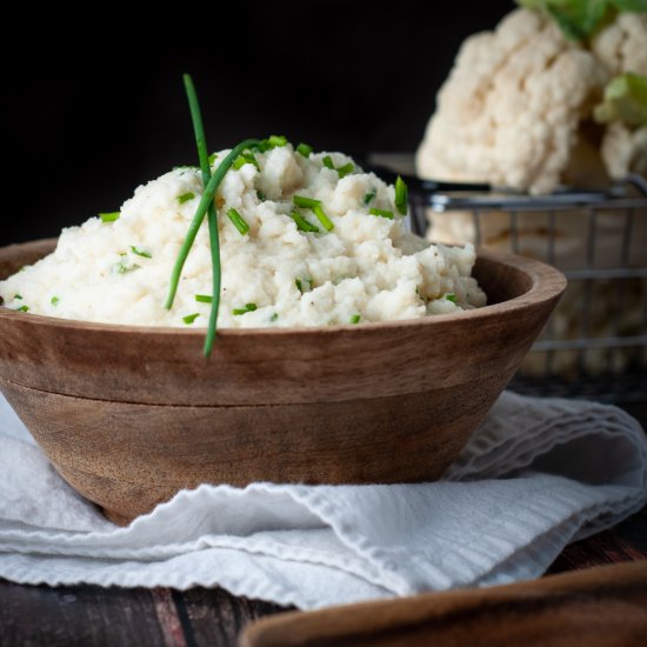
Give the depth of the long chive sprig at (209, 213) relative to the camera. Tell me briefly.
Roughly 47.2 cm.
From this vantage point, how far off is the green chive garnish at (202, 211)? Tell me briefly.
Depth: 46.8 cm.
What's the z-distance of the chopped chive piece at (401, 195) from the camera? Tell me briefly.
Close to 51.7 cm.
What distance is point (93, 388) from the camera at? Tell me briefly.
Depth: 45.9 cm.
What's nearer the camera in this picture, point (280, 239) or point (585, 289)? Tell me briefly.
Should be point (280, 239).
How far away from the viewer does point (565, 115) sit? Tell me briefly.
Around 71.3 cm.
